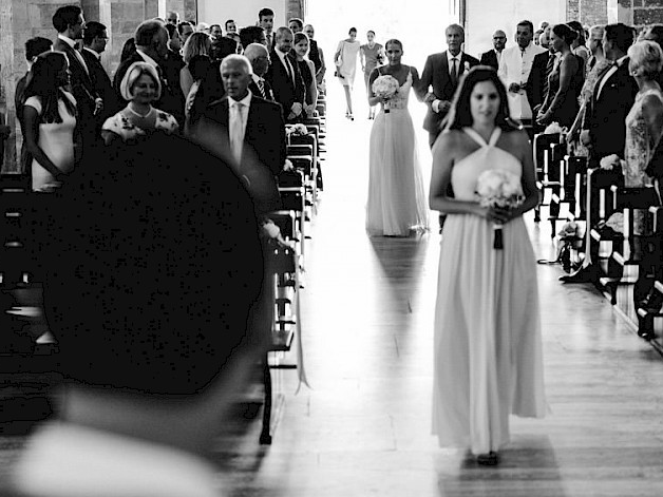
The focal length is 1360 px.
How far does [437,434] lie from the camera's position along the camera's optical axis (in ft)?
21.2

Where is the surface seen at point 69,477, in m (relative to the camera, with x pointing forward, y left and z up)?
(1.07, 0.20, -0.18)

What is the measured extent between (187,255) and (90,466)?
0.70 ft

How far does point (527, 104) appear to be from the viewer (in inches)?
715

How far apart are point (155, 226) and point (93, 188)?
2.7 inches

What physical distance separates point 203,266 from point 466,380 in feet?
17.5

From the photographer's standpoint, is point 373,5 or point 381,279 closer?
point 381,279

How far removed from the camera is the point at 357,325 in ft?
31.9

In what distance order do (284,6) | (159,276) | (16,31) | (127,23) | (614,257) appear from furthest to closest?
(284,6) → (127,23) → (16,31) → (614,257) → (159,276)

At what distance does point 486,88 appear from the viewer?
649 centimetres

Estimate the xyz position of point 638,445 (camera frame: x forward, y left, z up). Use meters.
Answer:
(6.74, -1.53, -0.98)

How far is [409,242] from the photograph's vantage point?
13755 millimetres

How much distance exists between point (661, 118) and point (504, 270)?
11.0 feet

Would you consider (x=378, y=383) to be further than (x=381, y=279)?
No

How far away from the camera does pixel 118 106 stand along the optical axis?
11068mm

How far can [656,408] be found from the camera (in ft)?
24.4

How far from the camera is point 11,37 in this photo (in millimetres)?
13488

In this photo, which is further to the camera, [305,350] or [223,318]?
[305,350]

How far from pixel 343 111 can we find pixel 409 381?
25253 mm

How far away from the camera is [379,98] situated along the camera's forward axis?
13.9 meters

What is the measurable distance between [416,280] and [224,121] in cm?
314

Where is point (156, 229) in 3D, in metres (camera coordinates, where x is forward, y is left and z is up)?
(1.20, 0.15, 0.02)

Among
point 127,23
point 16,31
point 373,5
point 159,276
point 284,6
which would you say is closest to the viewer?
point 159,276
